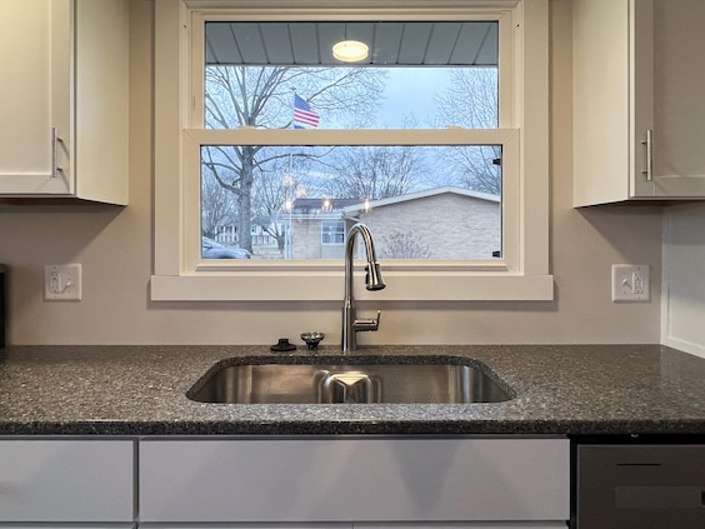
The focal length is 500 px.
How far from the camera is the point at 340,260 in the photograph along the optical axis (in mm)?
1656

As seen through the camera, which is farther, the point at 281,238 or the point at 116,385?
the point at 281,238

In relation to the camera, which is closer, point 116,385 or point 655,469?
point 655,469

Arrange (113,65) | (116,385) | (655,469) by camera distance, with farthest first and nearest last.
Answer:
1. (113,65)
2. (116,385)
3. (655,469)

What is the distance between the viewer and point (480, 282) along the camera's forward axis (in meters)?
1.60

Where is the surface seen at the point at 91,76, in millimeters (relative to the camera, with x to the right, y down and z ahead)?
(-715, -515, 1367)

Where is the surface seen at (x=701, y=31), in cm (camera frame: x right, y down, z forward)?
(88, -59, 123)

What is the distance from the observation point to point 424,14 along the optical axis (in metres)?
1.62

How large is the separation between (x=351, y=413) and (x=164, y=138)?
3.64ft

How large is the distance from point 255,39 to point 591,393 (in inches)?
57.4

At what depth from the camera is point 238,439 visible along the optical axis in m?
0.95

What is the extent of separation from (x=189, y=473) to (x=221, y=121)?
1126 mm

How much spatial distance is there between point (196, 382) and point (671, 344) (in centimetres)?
143

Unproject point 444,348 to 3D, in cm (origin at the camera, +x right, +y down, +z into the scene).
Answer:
(29, 27, 158)

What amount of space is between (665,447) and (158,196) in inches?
58.7

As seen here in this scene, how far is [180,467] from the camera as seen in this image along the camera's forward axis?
0.96 meters

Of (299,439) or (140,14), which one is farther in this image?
(140,14)

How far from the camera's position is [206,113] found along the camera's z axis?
1.66 metres

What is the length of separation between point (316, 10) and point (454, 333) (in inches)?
45.2

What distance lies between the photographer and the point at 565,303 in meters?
1.62

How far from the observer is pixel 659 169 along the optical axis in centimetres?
124

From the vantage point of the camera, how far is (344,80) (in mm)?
1669

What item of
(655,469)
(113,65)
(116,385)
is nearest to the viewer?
(655,469)
